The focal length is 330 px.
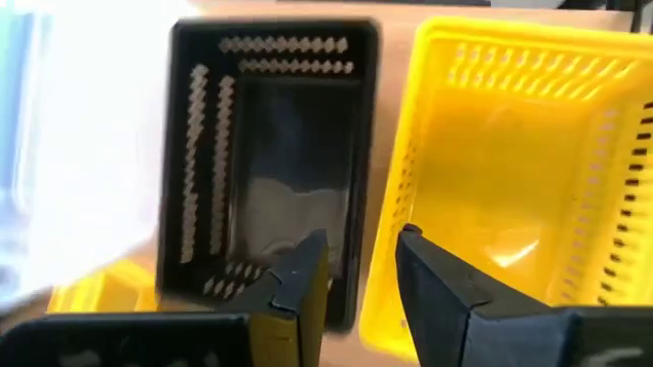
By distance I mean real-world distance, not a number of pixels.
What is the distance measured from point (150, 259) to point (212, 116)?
0.126 meters

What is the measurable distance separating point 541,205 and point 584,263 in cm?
3.7

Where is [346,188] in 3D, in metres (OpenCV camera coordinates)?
(0.013, 0.003, 0.219)

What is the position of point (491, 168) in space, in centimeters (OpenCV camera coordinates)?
(9.5, -0.9, 19.1)

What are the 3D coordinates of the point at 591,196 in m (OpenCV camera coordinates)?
(0.142, 0.007, 0.175)

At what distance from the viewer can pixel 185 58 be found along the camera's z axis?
0.185 meters

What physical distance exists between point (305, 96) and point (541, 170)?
150mm

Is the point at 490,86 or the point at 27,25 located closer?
the point at 490,86

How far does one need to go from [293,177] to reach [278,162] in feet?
0.047

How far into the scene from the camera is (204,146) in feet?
0.686

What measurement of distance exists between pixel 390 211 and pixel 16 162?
31.0cm

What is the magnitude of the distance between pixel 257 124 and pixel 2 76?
0.694ft

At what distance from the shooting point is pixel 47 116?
270 mm

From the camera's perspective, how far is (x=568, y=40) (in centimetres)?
13.6

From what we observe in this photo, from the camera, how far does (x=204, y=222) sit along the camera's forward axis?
21.3 centimetres

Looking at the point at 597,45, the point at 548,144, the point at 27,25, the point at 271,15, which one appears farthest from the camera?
the point at 27,25

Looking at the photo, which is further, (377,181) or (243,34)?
(377,181)

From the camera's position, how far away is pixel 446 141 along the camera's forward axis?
0.637ft

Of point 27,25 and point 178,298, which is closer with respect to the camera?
point 178,298

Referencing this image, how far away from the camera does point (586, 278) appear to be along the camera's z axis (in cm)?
17.3

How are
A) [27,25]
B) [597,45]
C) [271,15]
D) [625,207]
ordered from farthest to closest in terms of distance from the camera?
[27,25], [271,15], [625,207], [597,45]

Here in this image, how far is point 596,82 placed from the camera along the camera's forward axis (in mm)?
158

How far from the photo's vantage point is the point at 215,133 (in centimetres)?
21.7
